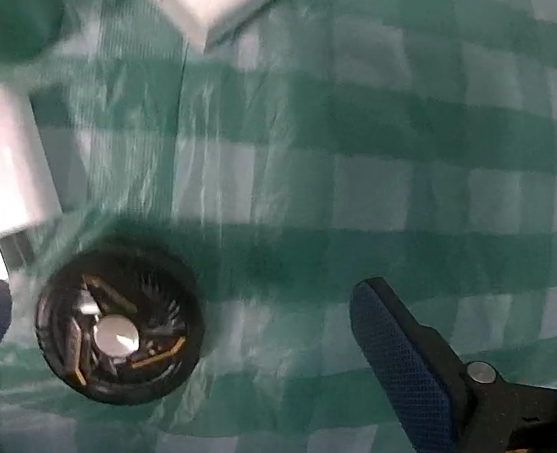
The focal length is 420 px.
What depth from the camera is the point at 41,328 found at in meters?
0.119

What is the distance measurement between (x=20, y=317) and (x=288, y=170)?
0.118m

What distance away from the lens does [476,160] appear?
6.96 inches

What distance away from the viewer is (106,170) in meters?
0.142

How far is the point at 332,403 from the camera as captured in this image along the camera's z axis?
172 millimetres

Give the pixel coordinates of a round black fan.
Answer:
(121,330)

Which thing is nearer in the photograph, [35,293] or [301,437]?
[35,293]

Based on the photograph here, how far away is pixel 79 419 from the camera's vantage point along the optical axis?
0.479ft

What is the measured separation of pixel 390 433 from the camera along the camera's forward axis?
18.1cm

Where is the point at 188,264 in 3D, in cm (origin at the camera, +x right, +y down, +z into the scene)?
(-3.2, 1.4, 15.2)

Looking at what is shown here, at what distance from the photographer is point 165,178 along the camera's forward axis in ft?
0.482

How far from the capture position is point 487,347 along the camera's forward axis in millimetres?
190

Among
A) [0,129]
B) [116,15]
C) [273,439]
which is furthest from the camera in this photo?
[273,439]

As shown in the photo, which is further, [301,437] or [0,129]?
[301,437]

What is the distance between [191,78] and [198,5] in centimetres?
3.2

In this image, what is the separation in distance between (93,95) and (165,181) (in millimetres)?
42

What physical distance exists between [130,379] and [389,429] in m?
0.124

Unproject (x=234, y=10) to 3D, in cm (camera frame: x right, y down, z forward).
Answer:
(-1.3, -7.3, 13.0)
